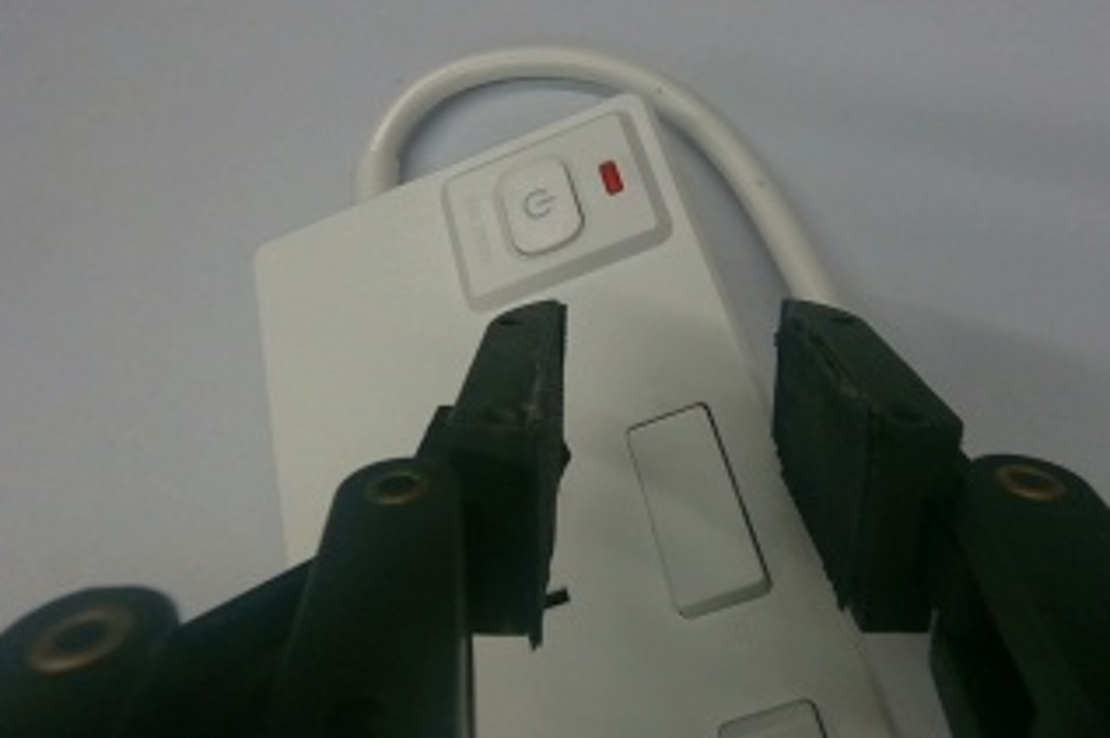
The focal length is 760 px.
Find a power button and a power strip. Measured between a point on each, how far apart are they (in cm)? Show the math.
Power button: at (537, 194), depth: about 13.6 cm
Power strip: at (702, 641), depth: about 10.7 cm
Offset across the image: about 7.3 cm
Depth offset = 13.6 - 10.7 = 2.9 cm
Total distance = sqrt(offset across the image^2 + depth offset^2) = sqrt(7.3^2 + 2.9^2) = 7.9 cm
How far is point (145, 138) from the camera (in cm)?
20.7
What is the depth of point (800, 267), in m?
0.136
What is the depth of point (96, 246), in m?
0.198
